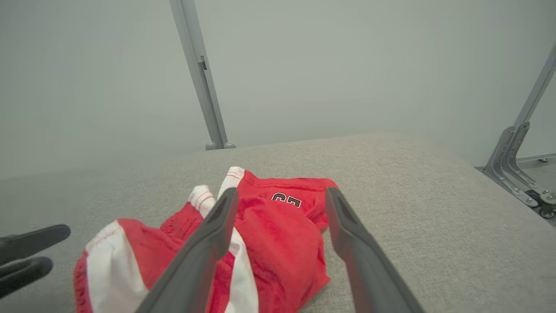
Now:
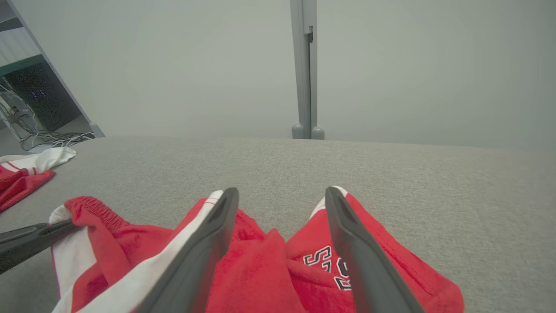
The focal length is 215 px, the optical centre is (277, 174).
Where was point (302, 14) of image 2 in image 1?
[192, 46]
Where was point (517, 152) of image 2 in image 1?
[360, 135]
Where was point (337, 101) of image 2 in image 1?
[239, 118]
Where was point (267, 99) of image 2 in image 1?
[176, 123]
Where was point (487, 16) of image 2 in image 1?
[332, 42]
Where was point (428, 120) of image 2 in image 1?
[314, 125]
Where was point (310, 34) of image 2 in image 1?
[202, 62]
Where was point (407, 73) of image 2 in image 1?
[288, 90]
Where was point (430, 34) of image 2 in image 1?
[296, 58]
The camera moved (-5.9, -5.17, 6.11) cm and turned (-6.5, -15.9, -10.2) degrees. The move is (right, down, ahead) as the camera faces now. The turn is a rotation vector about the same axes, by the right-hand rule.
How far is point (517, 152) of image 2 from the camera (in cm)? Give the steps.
Same point in image 1: (360, 135)
Lens distortion: too large to triangulate
Estimated depth ≈ 30.0 cm
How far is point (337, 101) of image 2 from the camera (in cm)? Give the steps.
Same point in image 1: (239, 118)
Lens distortion: small
With the camera's turn undone = (239, 118) rotated by (6.5, 15.9, 10.2) degrees = (312, 91)
Parallax in x = 312 - 337 = -25 px
Pixels from centre = 312 - 277 = 35 px
Depth = (focal length × move right - pixels from centre × move ahead) / parallax = (215 × (-5.9) - 35 × 6.11) / (-25) = (-1268.5 - 213.85) / (-25) = -1482.35 / (-25) = 59.3 cm
